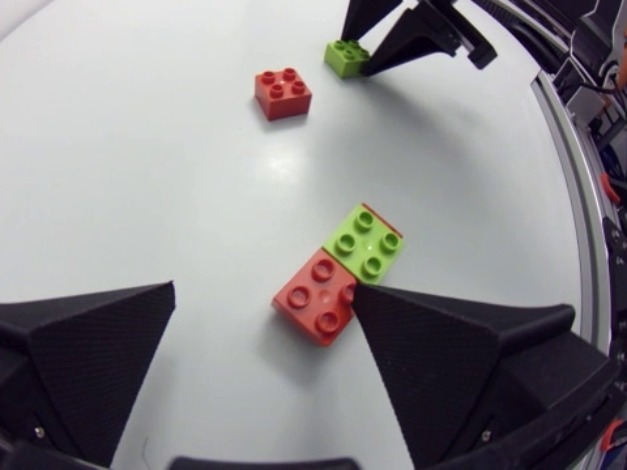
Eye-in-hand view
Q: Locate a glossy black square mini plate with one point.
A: This image doesn't seem to have a glossy black square mini plate in it.
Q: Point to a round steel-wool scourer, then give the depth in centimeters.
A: No round steel-wool scourer in view, so I can't say.
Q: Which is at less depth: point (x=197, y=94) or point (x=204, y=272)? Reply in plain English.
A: When point (x=197, y=94) and point (x=204, y=272) are compared by distance to the camera, the closer is point (x=204, y=272).
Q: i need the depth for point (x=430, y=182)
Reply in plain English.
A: Point (x=430, y=182) has a depth from the camera of 19.9 centimetres.
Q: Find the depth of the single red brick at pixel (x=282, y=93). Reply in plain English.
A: The depth of the single red brick at pixel (x=282, y=93) is 17.8 centimetres.
